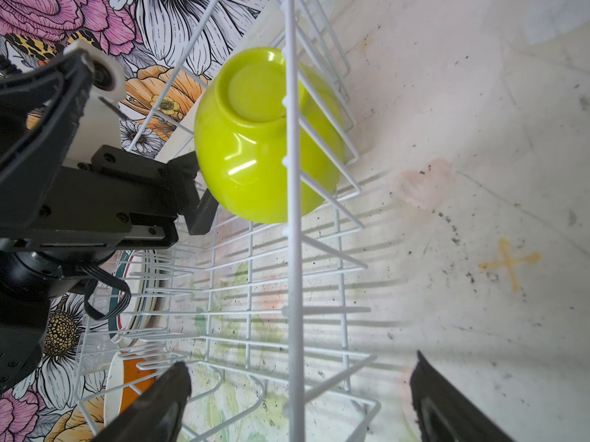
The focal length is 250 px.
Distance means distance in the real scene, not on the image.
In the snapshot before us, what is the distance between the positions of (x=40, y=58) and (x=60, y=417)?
0.76m

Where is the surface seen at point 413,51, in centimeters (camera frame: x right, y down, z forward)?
(9.2, -12.3, 19.9)

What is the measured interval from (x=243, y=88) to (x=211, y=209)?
0.10 meters

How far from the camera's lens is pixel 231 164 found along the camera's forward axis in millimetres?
148

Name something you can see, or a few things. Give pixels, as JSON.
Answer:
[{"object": "orange bowl", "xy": [132, 377]}]

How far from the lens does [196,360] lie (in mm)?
345

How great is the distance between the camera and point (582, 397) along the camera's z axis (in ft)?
0.33

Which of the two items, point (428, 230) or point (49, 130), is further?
point (428, 230)

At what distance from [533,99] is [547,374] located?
0.13 meters

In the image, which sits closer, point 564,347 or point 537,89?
point 564,347

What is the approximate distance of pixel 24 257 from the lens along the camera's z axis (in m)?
0.17

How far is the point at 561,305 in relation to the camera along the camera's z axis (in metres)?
0.11

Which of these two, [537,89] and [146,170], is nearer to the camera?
[537,89]

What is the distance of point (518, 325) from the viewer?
0.397 ft

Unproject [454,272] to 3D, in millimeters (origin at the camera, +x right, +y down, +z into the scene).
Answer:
(96, 29, 146)

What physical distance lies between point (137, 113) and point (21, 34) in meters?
0.20

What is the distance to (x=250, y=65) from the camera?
14.7 centimetres

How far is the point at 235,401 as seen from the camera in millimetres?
265
